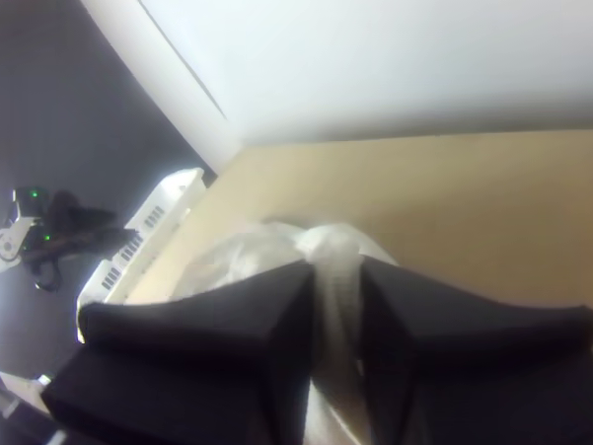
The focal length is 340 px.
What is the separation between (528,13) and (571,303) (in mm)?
441

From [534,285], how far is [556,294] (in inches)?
0.98

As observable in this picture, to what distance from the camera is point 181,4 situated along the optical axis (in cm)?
81.8

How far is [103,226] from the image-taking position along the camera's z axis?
0.42 meters

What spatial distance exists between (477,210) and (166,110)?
1.58m

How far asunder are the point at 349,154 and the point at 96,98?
1414 mm

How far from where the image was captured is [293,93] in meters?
0.89

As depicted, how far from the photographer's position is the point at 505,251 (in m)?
0.29

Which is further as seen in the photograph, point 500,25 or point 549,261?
point 500,25

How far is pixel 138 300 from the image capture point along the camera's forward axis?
0.67m

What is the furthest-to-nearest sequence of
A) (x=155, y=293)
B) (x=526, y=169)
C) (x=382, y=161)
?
(x=155, y=293)
(x=382, y=161)
(x=526, y=169)

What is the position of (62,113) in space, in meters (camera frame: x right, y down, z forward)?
(-1.129, -0.452, 1.262)

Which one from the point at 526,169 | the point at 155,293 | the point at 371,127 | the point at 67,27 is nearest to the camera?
the point at 526,169

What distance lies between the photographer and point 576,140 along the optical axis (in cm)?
29.6

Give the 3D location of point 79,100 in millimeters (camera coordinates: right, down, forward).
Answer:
(-1064, -528, 1303)

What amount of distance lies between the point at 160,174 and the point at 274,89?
99.7cm

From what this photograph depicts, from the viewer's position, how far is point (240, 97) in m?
1.06

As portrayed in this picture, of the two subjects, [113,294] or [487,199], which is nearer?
[487,199]

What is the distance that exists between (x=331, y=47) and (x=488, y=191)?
505 millimetres

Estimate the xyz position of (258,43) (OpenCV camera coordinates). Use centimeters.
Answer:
(-11.2, -45.8, 79.1)

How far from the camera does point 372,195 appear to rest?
0.46m

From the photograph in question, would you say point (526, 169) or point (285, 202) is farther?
point (285, 202)

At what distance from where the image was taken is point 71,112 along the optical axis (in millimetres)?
1291
